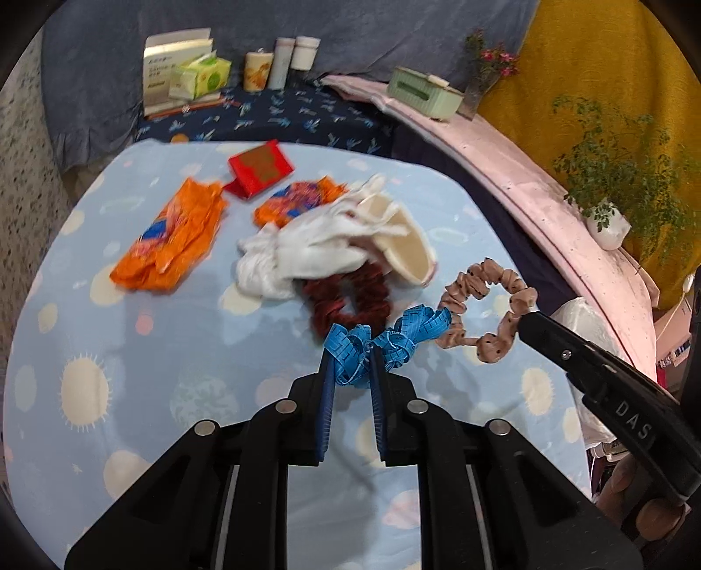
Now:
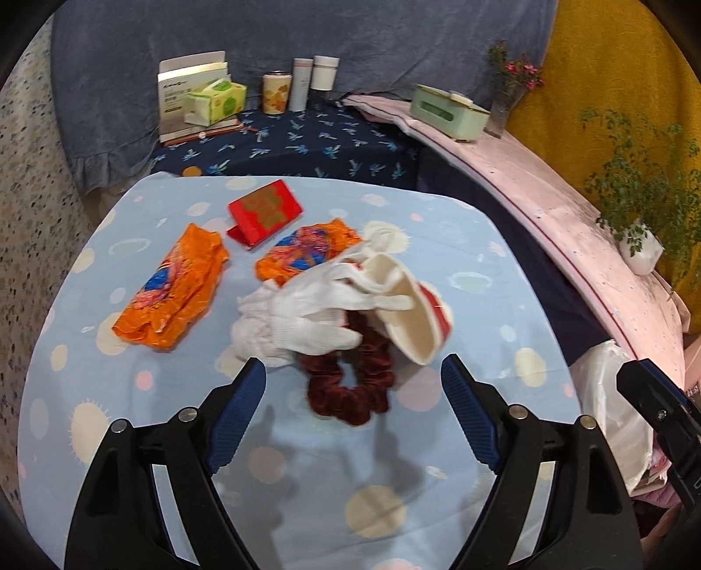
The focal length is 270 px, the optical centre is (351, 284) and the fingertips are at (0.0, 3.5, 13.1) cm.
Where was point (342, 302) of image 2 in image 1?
[346, 231]
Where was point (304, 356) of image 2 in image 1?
[310, 282]
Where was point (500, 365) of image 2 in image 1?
[481, 306]
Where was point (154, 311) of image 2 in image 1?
[158, 253]
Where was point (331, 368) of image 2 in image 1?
[334, 296]
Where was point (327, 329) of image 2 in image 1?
[334, 251]
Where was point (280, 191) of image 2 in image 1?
[274, 150]
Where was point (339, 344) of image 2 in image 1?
[346, 264]
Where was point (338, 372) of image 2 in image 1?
[341, 300]
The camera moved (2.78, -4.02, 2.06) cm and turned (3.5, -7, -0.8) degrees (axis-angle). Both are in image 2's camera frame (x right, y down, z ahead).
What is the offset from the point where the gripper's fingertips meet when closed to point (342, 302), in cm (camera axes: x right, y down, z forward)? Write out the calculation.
Match in image 1: (346, 231)
Lens distortion: small
Corrected for the turn = (346, 231) rotated by (-3.5, 7, 0.8) degrees = (380, 248)
Shift in y = 248 - 302 = -54 px
Pixels from centre = 248 - 284 = -36 px
Depth = (focal length * move down - pixels from centre * move ahead) / shift = (270 * (-4.02) - (-36) * 2.06) / (-54) = (-1085.4 - (-74.16)) / (-54) = -1011.24 / (-54) = 18.7 cm
Right of the camera = (x - centre x) * depth / focal length = (342 - 351) * 18.7 / 270 = -0.6 cm
Down from the camera = (y - centre y) * depth / focal length = (302 - 284) * 18.7 / 270 = 1.2 cm
From the fingertips = (right, down, depth) - fingertips = (-0.6, 1.2, 18.7) - (0.0, 3.5, 13.1) = (-0.6, -2.3, 5.6) cm
Is that point where the fingertips would close? no
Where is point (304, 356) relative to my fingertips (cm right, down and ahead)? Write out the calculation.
Match in image 1: (310, 282)
Lens distortion: small
Corrected for the turn = (310, 282) rotated by (-3.5, 7, 0.8) degrees = (343, 298)
Shift in y = 298 - 356 = -58 px
Pixels from centre = 298 - 284 = 14 px
Depth = (focal length * move down - pixels from centre * move ahead) / shift = (270 * (-4.02) - 14 * 2.06) / (-58) = (-1085.4 - 28.84) / (-58) = -1114.24 / (-58) = 19.2 cm
Right of the camera: about -3.5 cm
Down from the camera: about 5.3 cm
From the fingertips = (right, down, depth) - fingertips = (-3.5, 5.3, 19.2) - (0.0, 3.5, 13.1) = (-3.5, 1.8, 6.1) cm
Is that point where the fingertips would close? no
